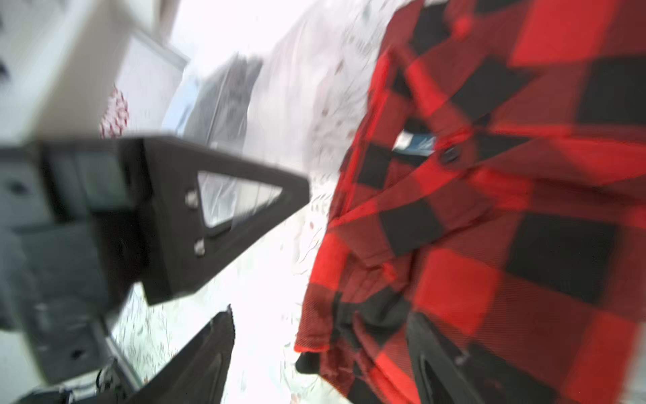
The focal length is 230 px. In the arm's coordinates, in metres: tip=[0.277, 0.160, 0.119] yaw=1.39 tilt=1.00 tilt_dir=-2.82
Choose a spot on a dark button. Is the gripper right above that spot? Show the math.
Dark button: pixel (449, 156)
Spot straight below the gripper: (387, 314)
Error right in the picture ~ 0.053 m
Error up in the picture ~ 0.098 m
Picture right, in the arm's axes = (cos(yaw), sin(yaw)) = (cos(1.39), sin(1.39)) = (0.180, 0.984)
Picture up, in the arm's axes = (-sin(yaw), cos(yaw)) = (-0.984, 0.180)
Move = error right * picture right + error up * picture up = 0.053 * (0.180, 0.984) + 0.098 * (-0.984, 0.180) = (-0.087, 0.070) m
Target = tip + move = (0.277, 0.160) + (-0.087, 0.070) = (0.190, 0.230) m
Length of the move = sqrt((-0.087)**2 + 0.070**2) = 0.112 m
Lined up (within 0.02 m)? 0.112 >= 0.02, so no
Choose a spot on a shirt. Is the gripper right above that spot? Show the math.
Shirt: pixel (488, 239)
Spot straight below the gripper: (387, 314)
Error right in the picture ~ 0.064 m
Error up in the picture ~ 0.041 m
Picture right, in the arm's axes = (cos(yaw), sin(yaw)) = (cos(1.39), sin(1.39)) = (0.180, 0.984)
Picture up, in the arm's axes = (-sin(yaw), cos(yaw)) = (-0.984, 0.180)
Move = error right * picture right + error up * picture up = 0.064 * (0.180, 0.984) + 0.041 * (-0.984, 0.180) = (-0.029, 0.070) m
Target = tip + move = (0.277, 0.160) + (-0.029, 0.070) = (0.248, 0.230) m
Length of the move = sqrt((-0.029)**2 + 0.070**2) = 0.076 m
Lined up (within 0.02 m)? 0.076 >= 0.02, so no
